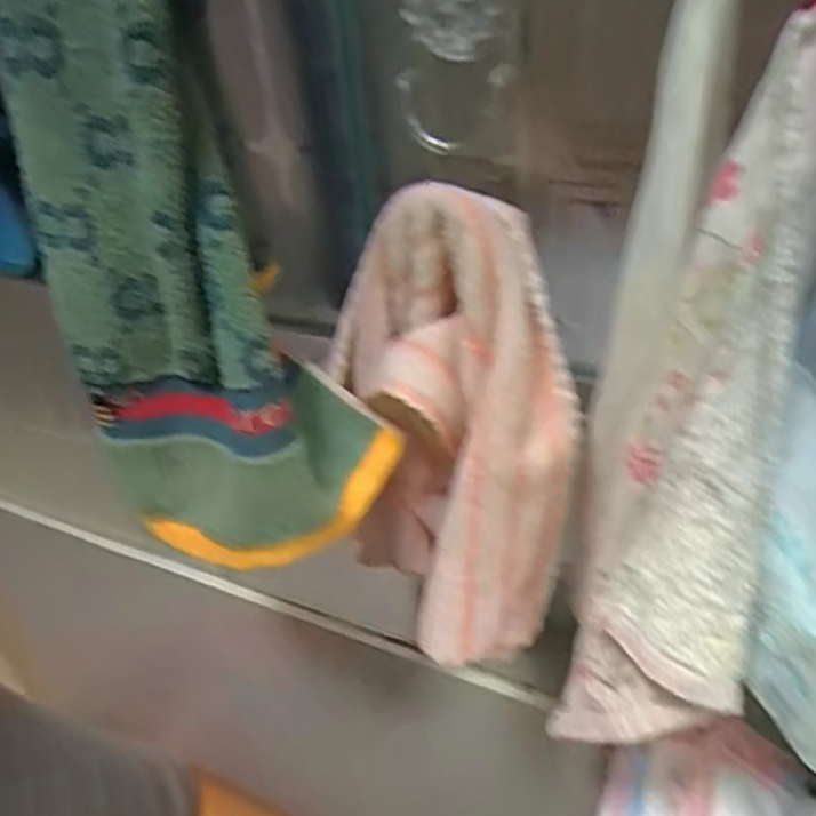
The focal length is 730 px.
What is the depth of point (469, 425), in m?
0.398
